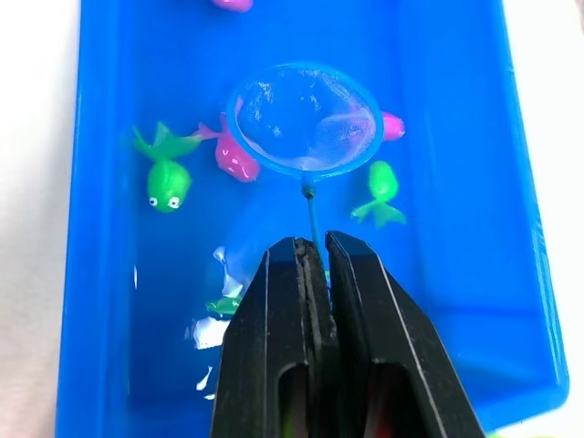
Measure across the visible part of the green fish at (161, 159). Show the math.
Real size ~ 3.7 cm
Opposite edges: (150, 204), (169, 129)
Apparent size = sqrt((169 - 150)**2 + (204 - 129)**2) = 77 px
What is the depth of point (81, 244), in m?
0.094
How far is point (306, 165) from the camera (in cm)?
15.8
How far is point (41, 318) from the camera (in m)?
0.143
